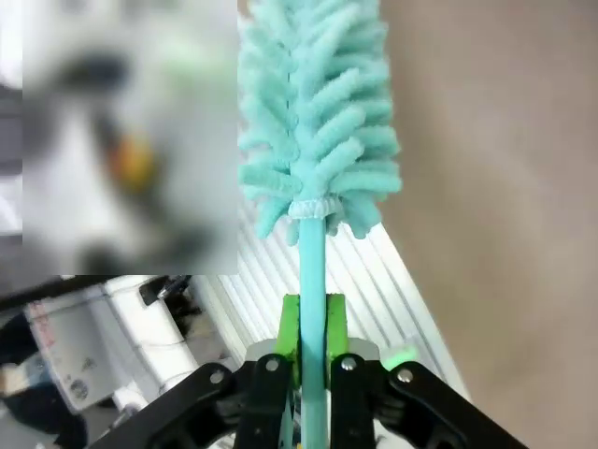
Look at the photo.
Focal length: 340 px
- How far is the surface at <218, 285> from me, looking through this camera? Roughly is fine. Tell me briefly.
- About 28 inches.
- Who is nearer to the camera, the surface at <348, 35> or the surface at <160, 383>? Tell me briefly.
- Going with the surface at <348, 35>.
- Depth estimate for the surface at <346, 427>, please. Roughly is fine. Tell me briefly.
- Its depth is about 3 inches.
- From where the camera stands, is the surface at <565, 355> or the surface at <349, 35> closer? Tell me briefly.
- The surface at <349, 35> is closest.
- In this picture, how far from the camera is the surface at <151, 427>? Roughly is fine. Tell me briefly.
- Looks like 3 inches.
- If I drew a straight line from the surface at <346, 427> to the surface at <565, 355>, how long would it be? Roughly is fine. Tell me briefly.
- They're about 13 inches apart.
